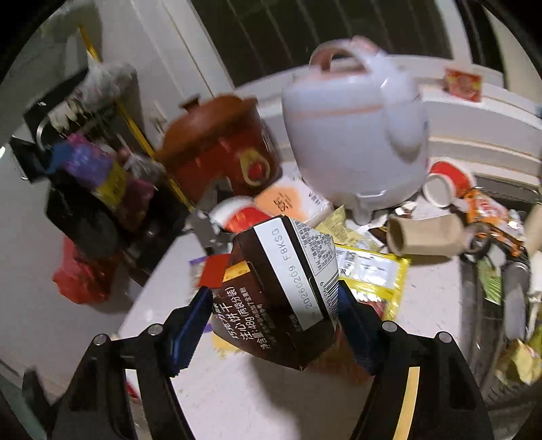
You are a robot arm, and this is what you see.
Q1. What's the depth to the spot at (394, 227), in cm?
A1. 21.0 centimeters.

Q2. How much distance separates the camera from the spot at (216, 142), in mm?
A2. 297 millimeters.

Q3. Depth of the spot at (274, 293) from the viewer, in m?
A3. 0.094 meters.

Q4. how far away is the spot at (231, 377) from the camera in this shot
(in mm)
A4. 195 millimeters.

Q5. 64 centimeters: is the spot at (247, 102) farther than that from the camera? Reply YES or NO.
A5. NO.

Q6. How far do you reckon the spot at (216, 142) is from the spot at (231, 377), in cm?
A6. 32.8 centimeters.

